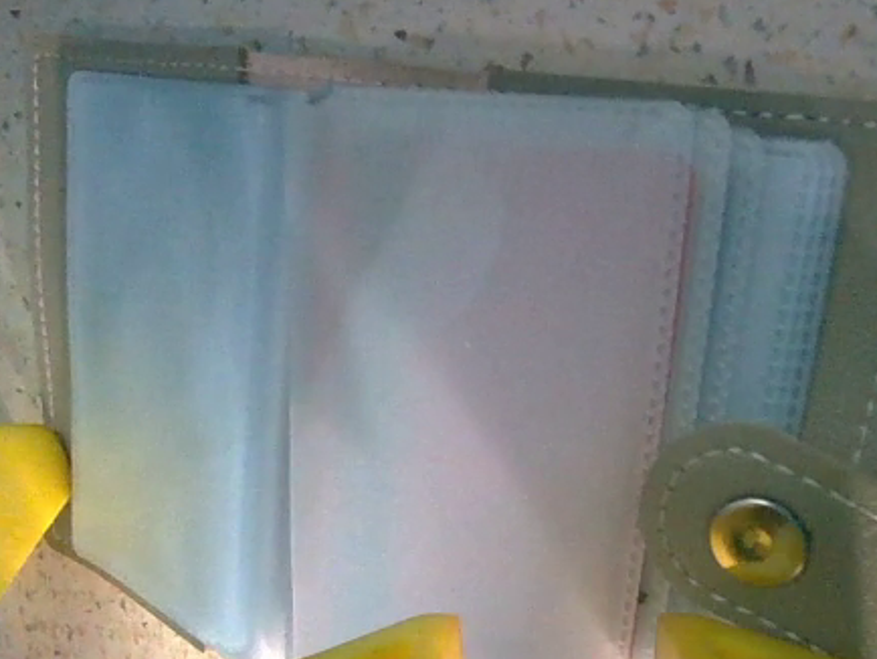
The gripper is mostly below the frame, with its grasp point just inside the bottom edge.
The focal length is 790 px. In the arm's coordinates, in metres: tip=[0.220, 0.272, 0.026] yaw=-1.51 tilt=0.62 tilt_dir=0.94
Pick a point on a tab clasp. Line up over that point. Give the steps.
Tab clasp: at (766, 540)
Spot straight below the gripper: (591, 628)
Offset right in the image ≈ 0.022 m
Offset up in the image ≈ 0.014 m
Image right, in the arm's axes = (cos(yaw), sin(yaw)) = (cos(-1.51), sin(-1.51)) = (0.061, -0.998)
Image up, in the arm's axes = (-sin(yaw), cos(yaw)) = (0.998, 0.061)
Move = offset right · image right + offset up · image up = 0.022 · (0.061, -0.998) + 0.014 · (0.998, 0.061) = (0.015, -0.021) m
Target = tip + move = (0.220, 0.272) + (0.015, -0.021) = (0.235, 0.251) m
Length of the move = √(0.015² + (-0.021)²) = 0.026 m
Lined up before moving (within 0.02 m)? 0.026 ≥ 0.02, so no
